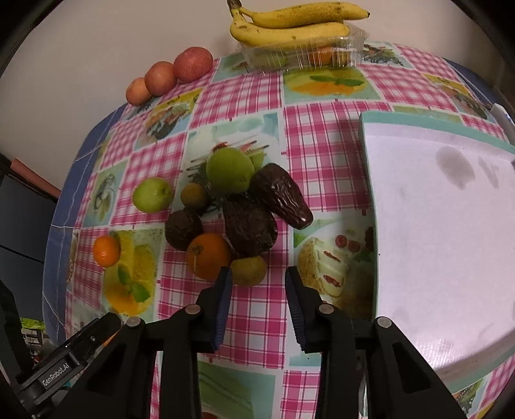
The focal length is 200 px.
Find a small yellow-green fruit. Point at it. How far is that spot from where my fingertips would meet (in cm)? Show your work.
Where the fingertips would meet: pixel (258, 275), depth: about 12.9 cm
Small yellow-green fruit: pixel (248, 270), depth: about 13.3 cm
Forward = object depth - fingertip depth = 13.3 - 12.9 = 0.4 cm
Right of the fingertips: about -0.7 cm
Down from the fingertips: about -0.3 cm
Distance = sqrt(forward^2 + right^2 + down^2) = sqrt(0.4^2 + (-0.7)^2 + (-0.3)^2) = 0.9 cm
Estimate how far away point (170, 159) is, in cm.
22.5
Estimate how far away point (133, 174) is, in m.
0.246
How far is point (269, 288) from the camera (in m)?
0.143
